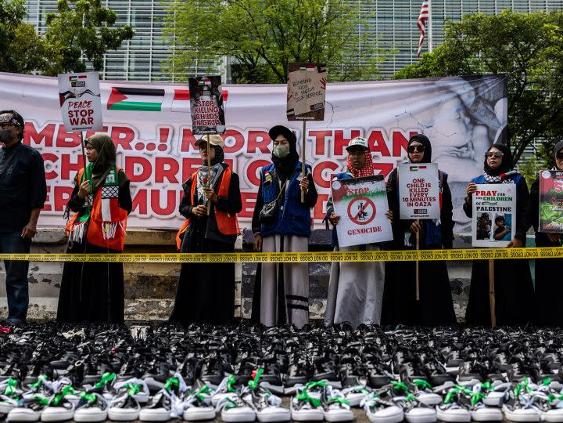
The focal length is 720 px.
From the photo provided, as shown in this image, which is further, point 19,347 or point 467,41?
point 467,41

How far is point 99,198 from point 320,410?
13.1 feet

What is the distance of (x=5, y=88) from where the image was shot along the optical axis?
8582 millimetres

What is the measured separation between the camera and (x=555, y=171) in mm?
6300

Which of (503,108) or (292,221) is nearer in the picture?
(292,221)

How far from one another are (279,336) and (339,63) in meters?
21.5

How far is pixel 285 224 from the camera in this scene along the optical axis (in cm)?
669

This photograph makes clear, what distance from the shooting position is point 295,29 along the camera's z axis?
24905 millimetres

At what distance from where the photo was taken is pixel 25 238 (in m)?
6.84

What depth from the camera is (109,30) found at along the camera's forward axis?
22.7m

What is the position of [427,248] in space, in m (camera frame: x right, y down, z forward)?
(1.34, 0.34, 6.59)

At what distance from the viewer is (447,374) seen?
3.87 meters

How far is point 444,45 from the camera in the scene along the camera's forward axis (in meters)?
28.3

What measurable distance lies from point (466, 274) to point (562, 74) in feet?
65.2

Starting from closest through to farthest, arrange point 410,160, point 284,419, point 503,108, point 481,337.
point 284,419, point 481,337, point 410,160, point 503,108

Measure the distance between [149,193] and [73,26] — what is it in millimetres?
15762

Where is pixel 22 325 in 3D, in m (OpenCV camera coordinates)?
(-2.21, 0.97, 6.25)

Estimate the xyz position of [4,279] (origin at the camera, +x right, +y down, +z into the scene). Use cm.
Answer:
(-320, 78, 846)

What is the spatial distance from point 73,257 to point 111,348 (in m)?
2.23

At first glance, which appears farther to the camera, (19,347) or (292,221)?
(292,221)

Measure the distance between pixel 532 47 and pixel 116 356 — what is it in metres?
26.8

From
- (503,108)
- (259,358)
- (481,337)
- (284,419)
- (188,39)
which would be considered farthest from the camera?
(188,39)

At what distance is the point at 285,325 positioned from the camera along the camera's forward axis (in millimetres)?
5913
